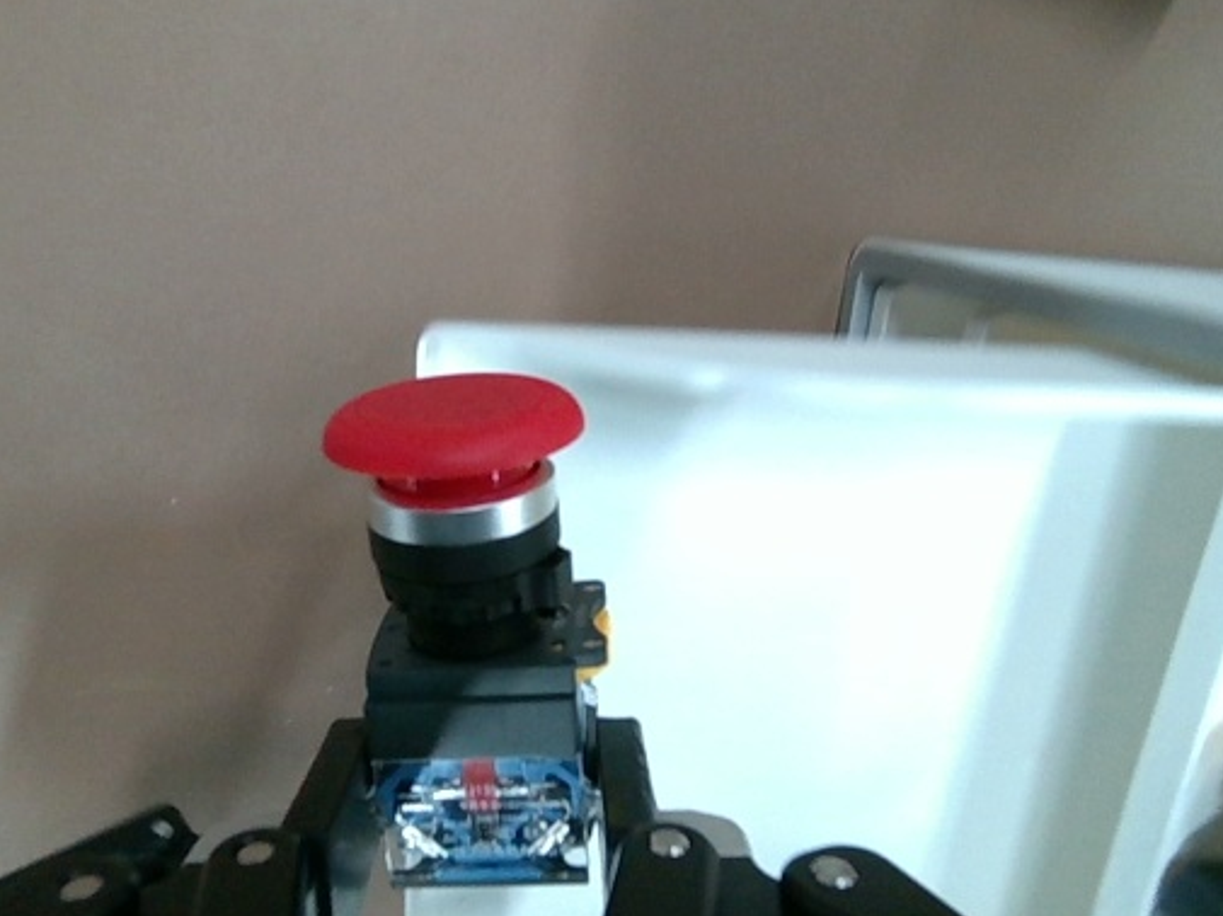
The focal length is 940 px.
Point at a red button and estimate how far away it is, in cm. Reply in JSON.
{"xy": [461, 439], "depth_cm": 13.7}
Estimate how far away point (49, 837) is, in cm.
43.8
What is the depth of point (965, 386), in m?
0.23
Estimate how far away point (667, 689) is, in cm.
29.1
